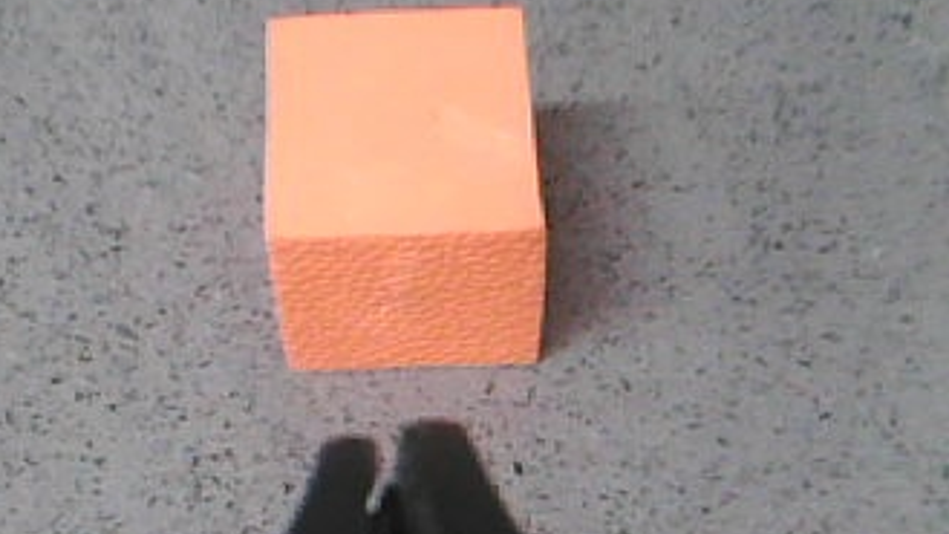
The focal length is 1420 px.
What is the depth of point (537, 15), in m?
0.407
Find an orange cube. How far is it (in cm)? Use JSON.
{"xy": [399, 189], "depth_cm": 29.8}
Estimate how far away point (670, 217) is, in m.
0.363
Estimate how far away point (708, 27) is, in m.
0.401
